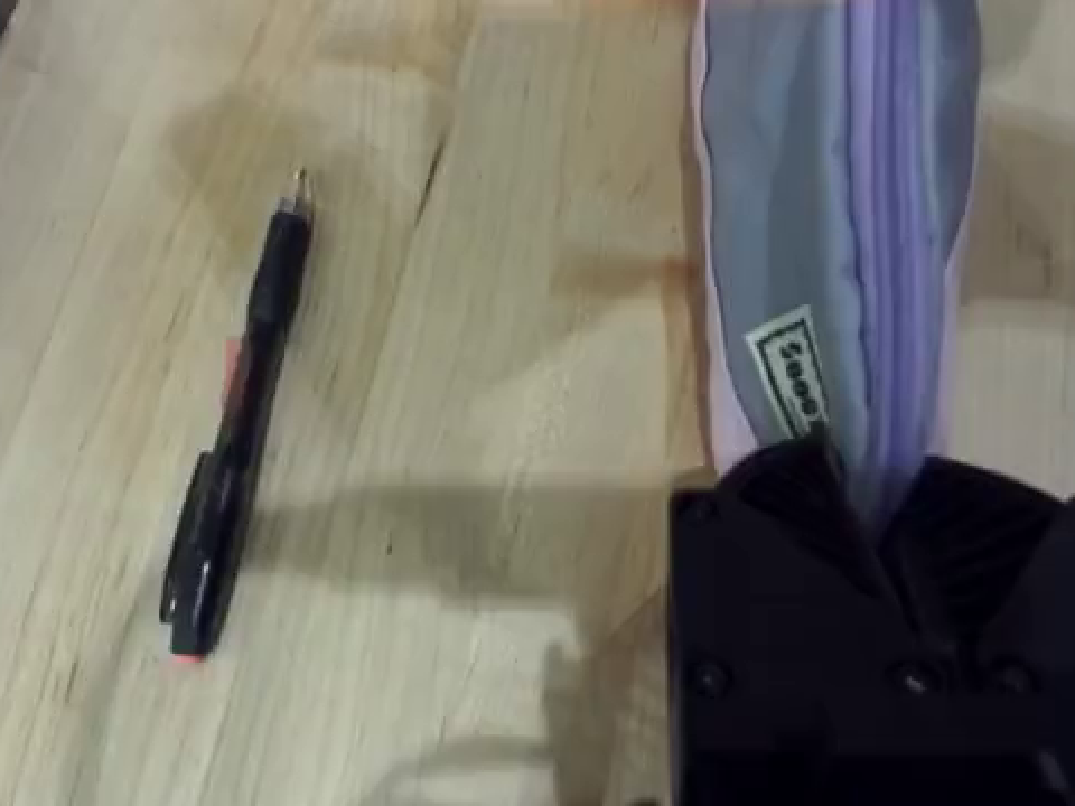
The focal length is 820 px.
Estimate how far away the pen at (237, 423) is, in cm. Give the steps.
Actual size: about 14.6 cm
Endpoints: (180, 654), (301, 172)
Size in pixels = sqrt((301 - 180)^2 + (654 - 172)^2) = 497 px
Distance = focal length * actual size / size in pixels = 820 * 14.6 / 497 = 24.1 cm
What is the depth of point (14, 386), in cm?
23.1
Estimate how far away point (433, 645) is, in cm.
23.1
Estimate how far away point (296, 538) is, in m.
0.232
